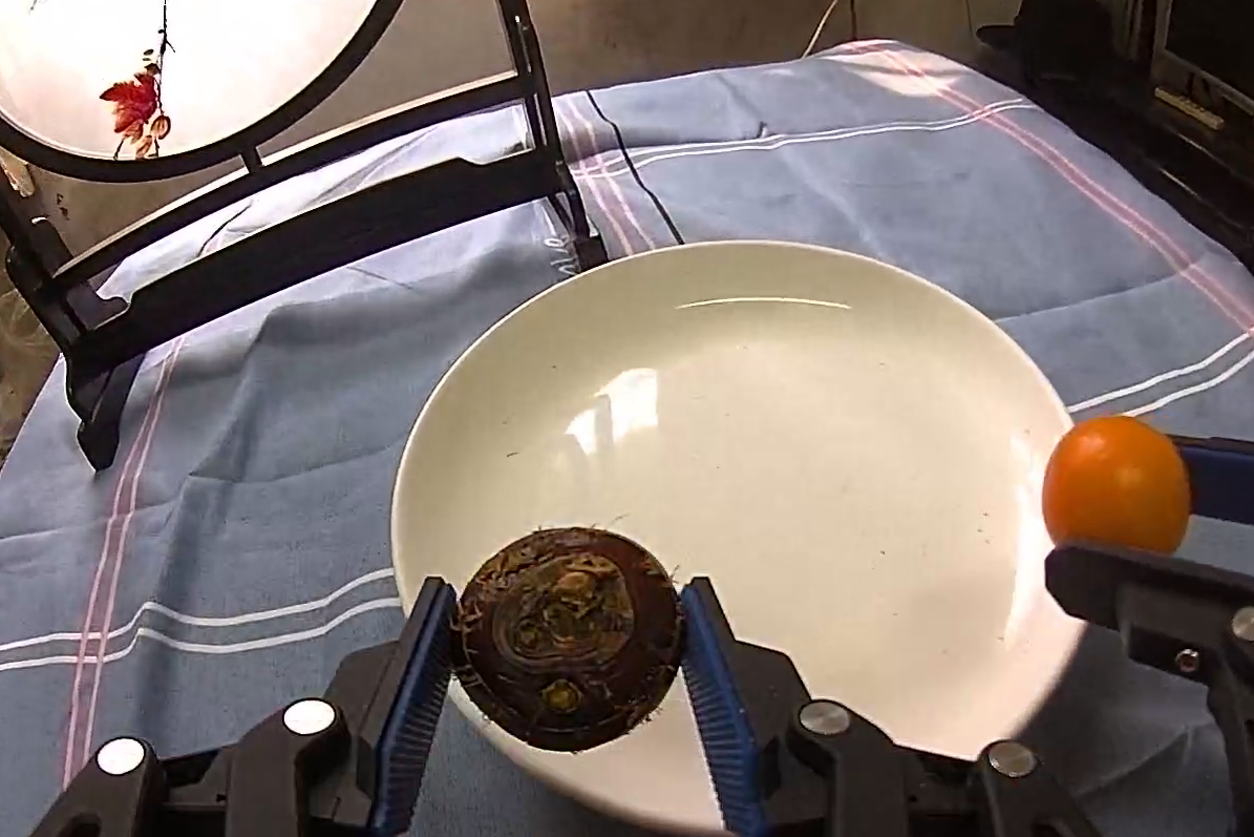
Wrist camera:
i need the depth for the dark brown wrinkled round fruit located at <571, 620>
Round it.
roughly 10cm
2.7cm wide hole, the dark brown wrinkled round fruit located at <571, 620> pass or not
no
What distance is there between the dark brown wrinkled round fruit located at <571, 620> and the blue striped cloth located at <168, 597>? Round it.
roughly 23cm
